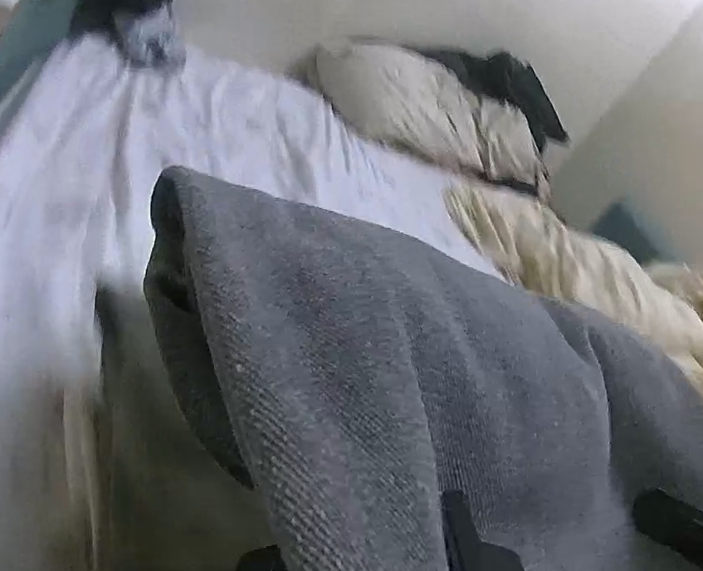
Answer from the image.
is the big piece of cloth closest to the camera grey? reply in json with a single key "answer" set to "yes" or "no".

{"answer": "yes"}

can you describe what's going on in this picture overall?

a grey piece of fabric is held up close to the camera, with dark gripper parts showing along the bottom edge. behind it is what looks like an unmade bed with a white sheet and some rumpled cream and beige bedding. plain pale walls are in the background, and parts of the shot are blurry.

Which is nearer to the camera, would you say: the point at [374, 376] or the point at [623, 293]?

It's the point at [374, 376].

